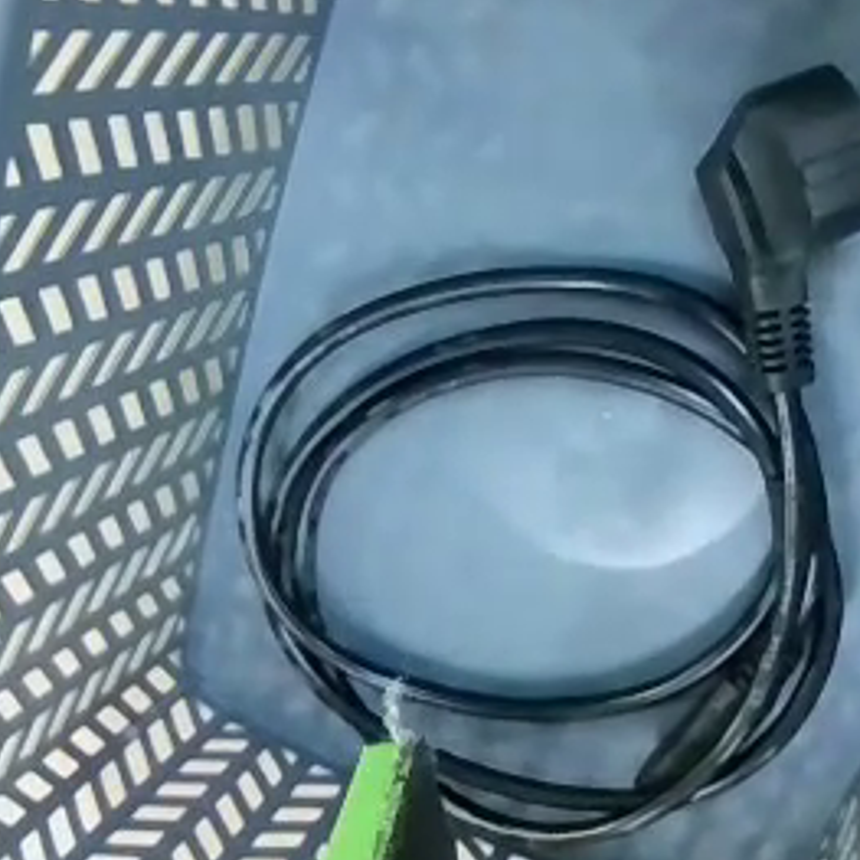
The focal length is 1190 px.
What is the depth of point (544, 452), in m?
0.308
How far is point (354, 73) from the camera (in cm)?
29.3
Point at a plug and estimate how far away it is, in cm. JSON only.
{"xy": [799, 181], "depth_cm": 23.2}
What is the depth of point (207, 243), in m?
0.281
